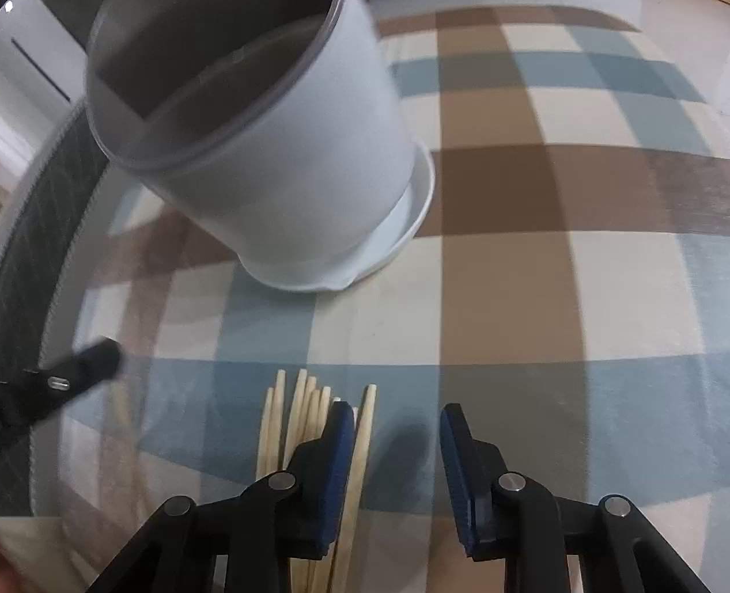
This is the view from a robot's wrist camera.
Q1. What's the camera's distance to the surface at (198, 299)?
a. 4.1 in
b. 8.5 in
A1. b

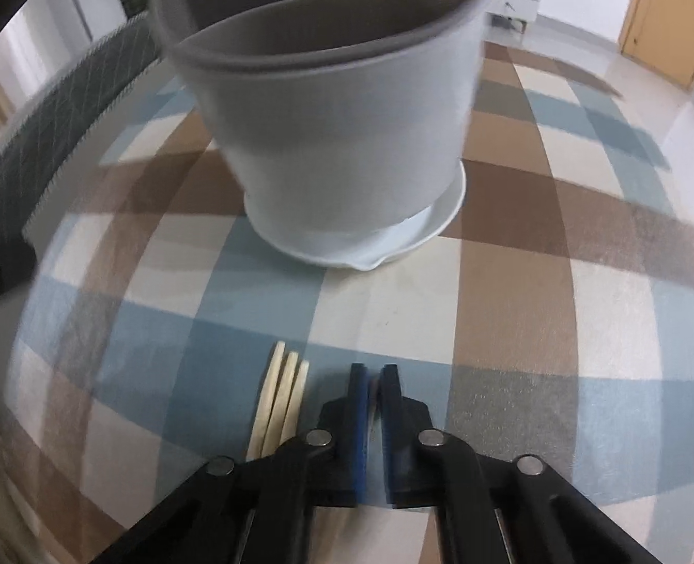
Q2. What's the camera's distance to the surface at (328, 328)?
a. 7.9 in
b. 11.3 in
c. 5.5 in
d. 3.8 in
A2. c

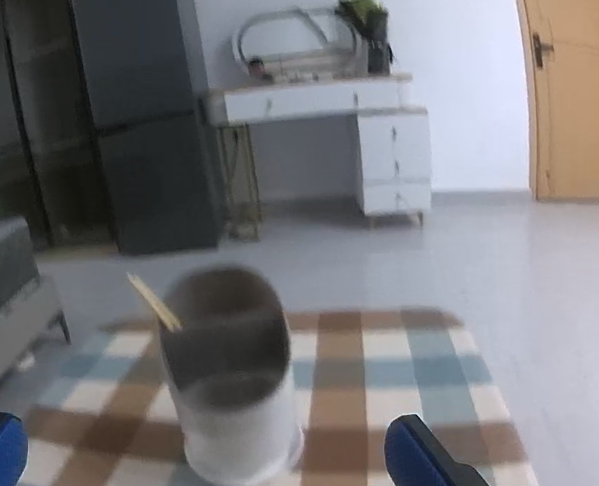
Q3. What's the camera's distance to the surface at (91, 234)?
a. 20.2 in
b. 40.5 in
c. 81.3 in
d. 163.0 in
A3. c

